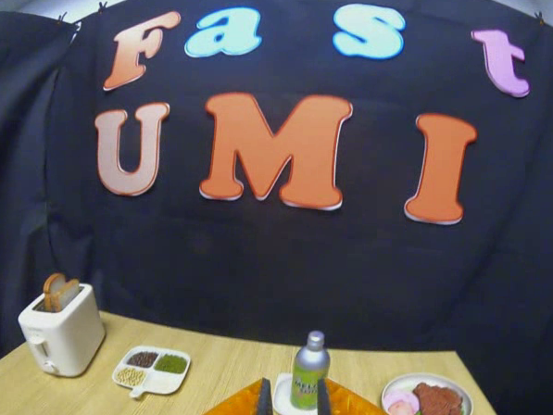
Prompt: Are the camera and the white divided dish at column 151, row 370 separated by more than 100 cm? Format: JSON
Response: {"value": false}

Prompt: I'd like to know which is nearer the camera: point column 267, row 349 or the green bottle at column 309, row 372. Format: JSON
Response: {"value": "green bottle at column 309, row 372"}

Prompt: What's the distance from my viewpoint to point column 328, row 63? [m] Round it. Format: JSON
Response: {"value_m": 0.64}

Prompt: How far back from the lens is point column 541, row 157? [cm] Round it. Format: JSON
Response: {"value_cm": 55}

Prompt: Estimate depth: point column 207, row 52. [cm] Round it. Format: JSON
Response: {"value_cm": 69}

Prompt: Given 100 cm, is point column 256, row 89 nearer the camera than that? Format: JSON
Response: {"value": true}

